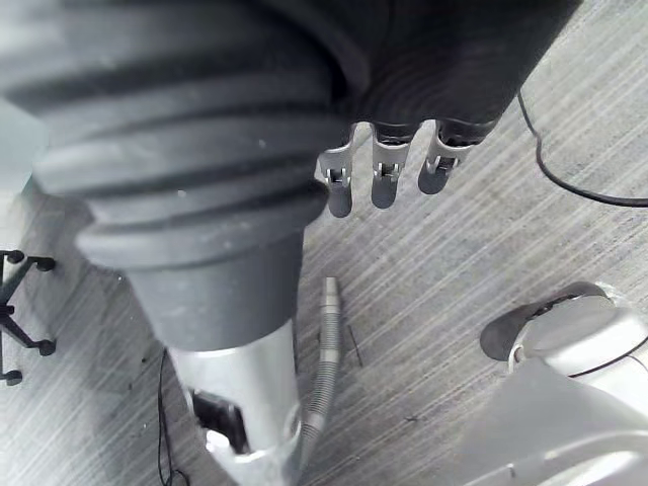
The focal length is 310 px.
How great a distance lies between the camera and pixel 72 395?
1.10 metres

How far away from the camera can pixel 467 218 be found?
56.0 centimetres

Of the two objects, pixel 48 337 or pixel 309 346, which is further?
pixel 48 337

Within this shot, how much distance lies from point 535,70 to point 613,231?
304mm

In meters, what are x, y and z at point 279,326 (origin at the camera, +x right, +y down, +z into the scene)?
(-0.007, 0.015, 0.062)

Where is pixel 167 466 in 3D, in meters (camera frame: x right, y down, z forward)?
(-0.415, 0.590, 0.848)

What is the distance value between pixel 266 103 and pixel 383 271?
0.60m

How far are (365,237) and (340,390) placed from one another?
0.33 meters

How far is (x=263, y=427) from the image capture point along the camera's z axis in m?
0.06

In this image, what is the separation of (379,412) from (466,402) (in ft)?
0.54

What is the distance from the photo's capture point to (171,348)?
2.46 inches

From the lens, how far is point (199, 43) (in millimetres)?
39

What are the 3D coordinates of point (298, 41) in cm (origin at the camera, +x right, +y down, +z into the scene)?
(-0.3, -3.3, 4.8)

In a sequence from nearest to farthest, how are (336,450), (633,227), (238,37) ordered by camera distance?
(238,37) → (633,227) → (336,450)

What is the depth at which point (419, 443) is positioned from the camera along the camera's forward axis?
1.869ft

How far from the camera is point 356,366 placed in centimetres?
63.3

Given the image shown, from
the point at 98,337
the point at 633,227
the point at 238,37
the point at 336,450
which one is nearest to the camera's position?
the point at 238,37

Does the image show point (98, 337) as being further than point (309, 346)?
Yes

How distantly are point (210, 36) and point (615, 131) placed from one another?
677mm

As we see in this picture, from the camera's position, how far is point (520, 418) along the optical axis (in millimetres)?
248

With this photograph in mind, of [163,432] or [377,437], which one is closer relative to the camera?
[377,437]

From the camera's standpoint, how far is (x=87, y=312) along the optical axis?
3.575ft

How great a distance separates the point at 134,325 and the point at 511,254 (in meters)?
1.03
